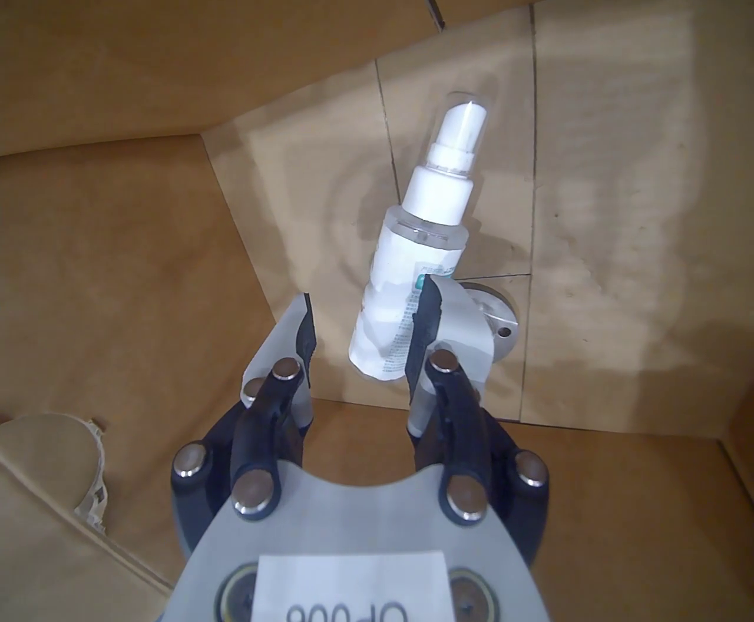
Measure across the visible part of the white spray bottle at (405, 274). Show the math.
Actual size ≈ 12.7 cm
Endpoints: (361, 370), (483, 105)
Apparent size = √((483 - 361)² + (370 - 105)²) = 292 px
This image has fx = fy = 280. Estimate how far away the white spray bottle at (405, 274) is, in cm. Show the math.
Distance from the camera = focal length × actual size / apparent size = 280 × 12.7 / 292 = 12.2 cm
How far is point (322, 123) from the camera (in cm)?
14.0
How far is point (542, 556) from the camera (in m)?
0.125
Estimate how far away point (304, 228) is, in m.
0.175
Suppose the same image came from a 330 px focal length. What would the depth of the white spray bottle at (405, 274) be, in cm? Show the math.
Distance from the camera = focal length × actual size / apparent size = 330 × 12.7 / 292 = 14.4 cm
